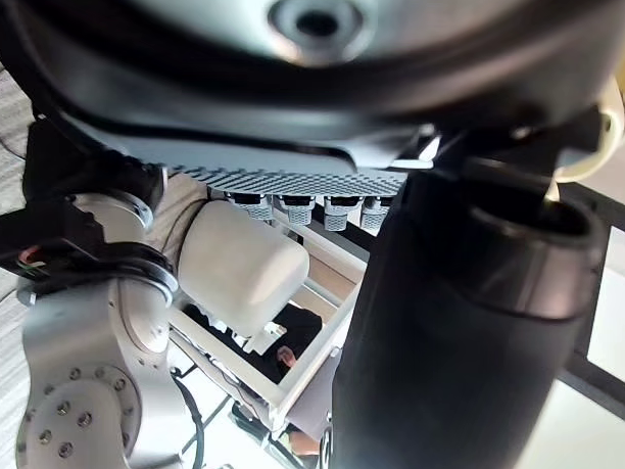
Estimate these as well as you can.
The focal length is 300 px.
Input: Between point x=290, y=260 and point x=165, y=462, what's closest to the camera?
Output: Checking point x=290, y=260 against point x=165, y=462, the one with less depth is point x=165, y=462.
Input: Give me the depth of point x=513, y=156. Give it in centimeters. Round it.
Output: From the viewpoint of this photo, point x=513, y=156 is 5 centimetres away.
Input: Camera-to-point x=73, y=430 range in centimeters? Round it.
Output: From the lens, point x=73, y=430 is about 13 centimetres away.
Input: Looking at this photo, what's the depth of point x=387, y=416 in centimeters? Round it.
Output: The depth of point x=387, y=416 is 6 centimetres.
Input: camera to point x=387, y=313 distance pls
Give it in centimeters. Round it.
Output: In camera coordinates, point x=387, y=313 has a depth of 6 centimetres.
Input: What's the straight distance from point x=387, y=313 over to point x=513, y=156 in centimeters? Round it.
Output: Point x=387, y=313 and point x=513, y=156 sit about 3 centimetres from each other.
